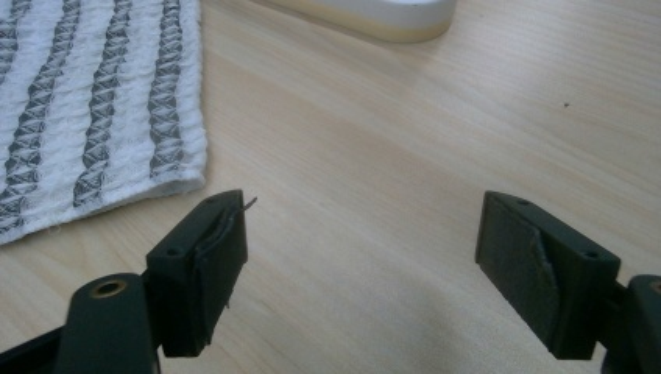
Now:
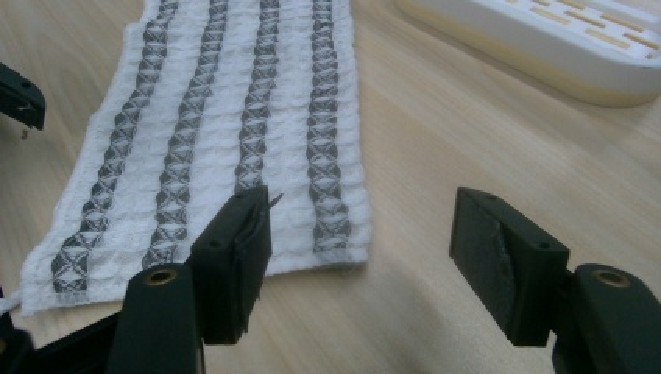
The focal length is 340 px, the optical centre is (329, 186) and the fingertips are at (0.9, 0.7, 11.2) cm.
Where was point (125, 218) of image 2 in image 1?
out of view
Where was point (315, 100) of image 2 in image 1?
[160, 67]
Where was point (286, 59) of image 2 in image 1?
[135, 40]
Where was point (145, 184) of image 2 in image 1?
out of view
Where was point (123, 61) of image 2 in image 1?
out of view
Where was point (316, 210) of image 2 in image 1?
[157, 148]
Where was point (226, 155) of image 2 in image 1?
[78, 121]
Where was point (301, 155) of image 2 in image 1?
[144, 109]
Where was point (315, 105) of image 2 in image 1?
[160, 71]
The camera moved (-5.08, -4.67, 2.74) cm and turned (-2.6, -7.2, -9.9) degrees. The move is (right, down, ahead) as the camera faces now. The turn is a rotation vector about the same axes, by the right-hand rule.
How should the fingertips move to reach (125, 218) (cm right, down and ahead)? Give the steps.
In image 1: out of view, so can't triangulate
Depth ≈ 14.1 cm
Right of the camera = (x - centre x) * depth / focal length = (125 - 329) * 14.1 / 340 = -8.5 cm
Down from the camera = (y - centre y) * depth / focal length = (218 - 186) * 14.1 / 340 = 1.3 cm
From the fingertips = (right, down, depth) - fingertips = (-8.5, 1.3, 14.1) - (0.9, 0.7, 11.2) = (-9.4, 0.6, 2.9) cm
Between the fingers? no
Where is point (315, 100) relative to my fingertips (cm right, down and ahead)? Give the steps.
In image 1: (160, 67)
Lens distortion: small
With the camera's turn undone = (160, 67) rotated by (2.6, 7.2, 9.9) degrees = (231, 33)
Shift in x = 231 - 315 = -84 px
Pixels from centre = 231 - 329 = -98 px
Depth = (focal length * move right - pixels from centre * move ahead) / shift = (340 * (-5.08) - (-98) * 2.74) / (-84) = (-1727.2 - (-268.52)) / (-84) = -1458.68 / (-84) = 17.4 cm
Right of the camera = (x - centre x) * depth / focal length = (315 - 329) * 17.4 / 340 = -0.7 cm
Down from the camera = (y - centre y) * depth / focal length = (100 - 186) * 17.4 / 340 = -4.4 cm
From the fingertips = (right, down, depth) - fingertips = (-0.7, -4.4, 17.4) - (0.9, 0.7, 11.2) = (-1.6, -5.1, 6.2) cm
Between the fingers? no
